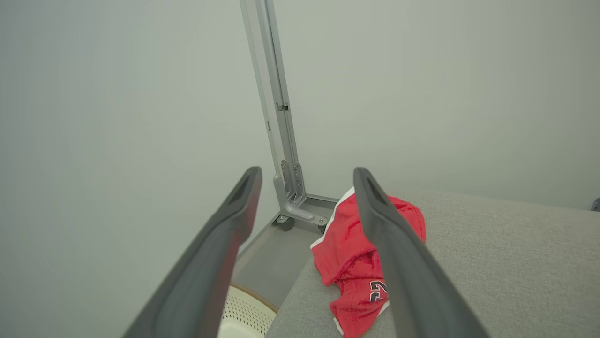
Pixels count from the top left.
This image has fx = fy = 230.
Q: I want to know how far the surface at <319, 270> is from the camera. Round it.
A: around 34 centimeters
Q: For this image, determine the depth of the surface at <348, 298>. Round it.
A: around 27 centimeters
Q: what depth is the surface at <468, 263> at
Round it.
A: around 32 centimeters
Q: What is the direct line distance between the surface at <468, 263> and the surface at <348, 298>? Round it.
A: around 19 centimeters
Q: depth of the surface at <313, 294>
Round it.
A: around 32 centimeters
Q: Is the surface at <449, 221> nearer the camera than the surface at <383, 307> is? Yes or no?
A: no
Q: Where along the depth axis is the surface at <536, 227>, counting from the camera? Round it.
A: around 35 centimeters
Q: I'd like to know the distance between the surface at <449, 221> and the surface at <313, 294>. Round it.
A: around 27 centimeters
